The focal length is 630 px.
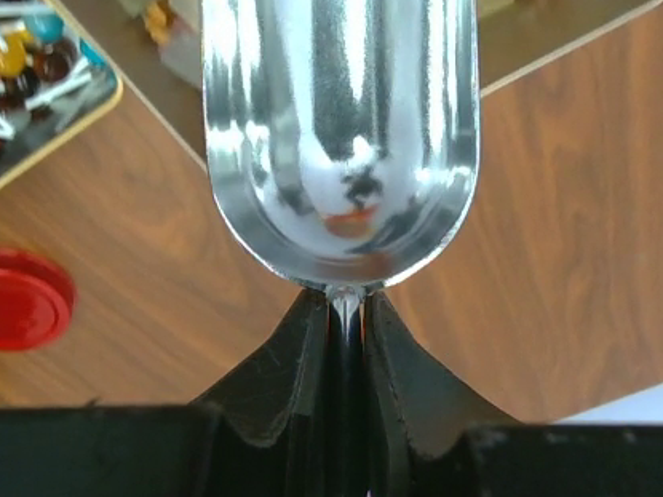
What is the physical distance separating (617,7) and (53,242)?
10.57 inches

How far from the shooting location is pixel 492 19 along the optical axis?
0.25m

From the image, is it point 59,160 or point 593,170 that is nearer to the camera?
point 59,160

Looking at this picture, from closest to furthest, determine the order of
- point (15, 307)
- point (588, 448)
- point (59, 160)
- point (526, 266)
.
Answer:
point (588, 448) < point (59, 160) < point (15, 307) < point (526, 266)

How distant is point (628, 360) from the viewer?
19.21 inches

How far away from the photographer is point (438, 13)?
106 millimetres

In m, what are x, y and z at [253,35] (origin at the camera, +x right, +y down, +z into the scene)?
(-0.014, -0.037, 0.108)

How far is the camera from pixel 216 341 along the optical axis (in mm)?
385

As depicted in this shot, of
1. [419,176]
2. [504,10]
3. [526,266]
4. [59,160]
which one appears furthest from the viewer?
[526,266]

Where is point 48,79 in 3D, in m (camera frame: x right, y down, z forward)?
(-0.106, -0.064, 0.236)

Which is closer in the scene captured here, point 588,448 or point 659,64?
point 588,448

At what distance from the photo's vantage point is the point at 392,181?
0.12 metres

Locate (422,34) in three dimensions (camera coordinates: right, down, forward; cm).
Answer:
(1.6, -3.7, 10.7)

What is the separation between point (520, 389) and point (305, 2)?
439 millimetres

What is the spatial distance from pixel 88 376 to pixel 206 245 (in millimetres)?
129

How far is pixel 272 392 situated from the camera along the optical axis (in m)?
0.09

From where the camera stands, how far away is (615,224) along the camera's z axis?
1.222 feet

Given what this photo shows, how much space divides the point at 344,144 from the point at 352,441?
0.171 feet

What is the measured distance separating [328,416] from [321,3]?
0.232ft

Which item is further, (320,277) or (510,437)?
(320,277)

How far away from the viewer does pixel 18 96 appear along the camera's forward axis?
23.9 cm

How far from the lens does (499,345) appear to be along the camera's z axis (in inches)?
17.39

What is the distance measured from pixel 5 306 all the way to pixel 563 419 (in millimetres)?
439
